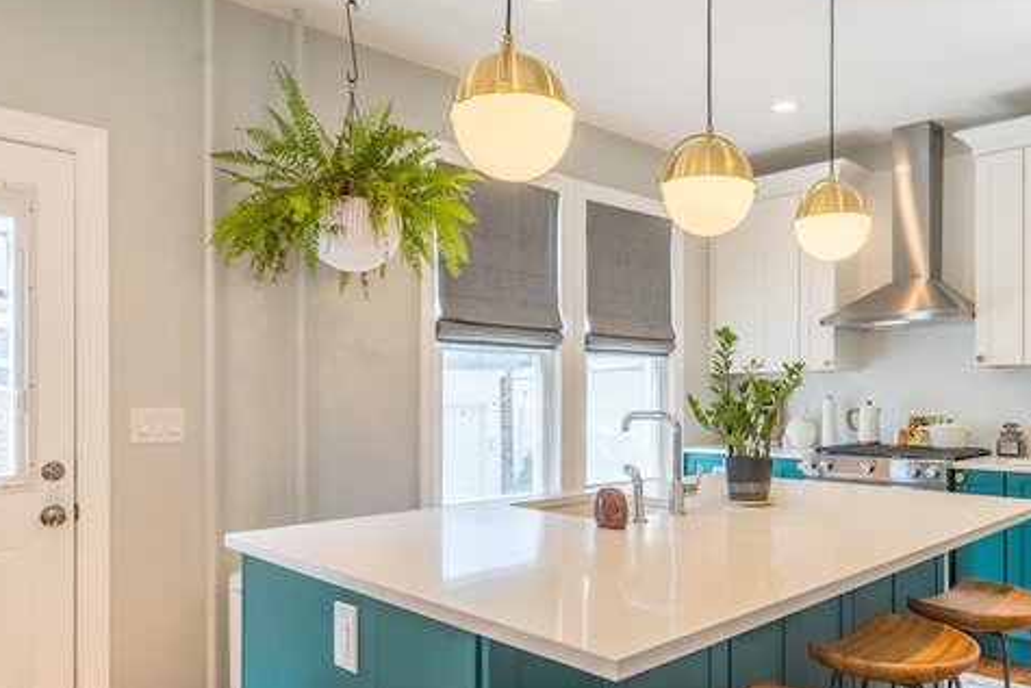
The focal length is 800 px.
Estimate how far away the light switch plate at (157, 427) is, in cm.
273.2
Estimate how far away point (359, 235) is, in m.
2.619
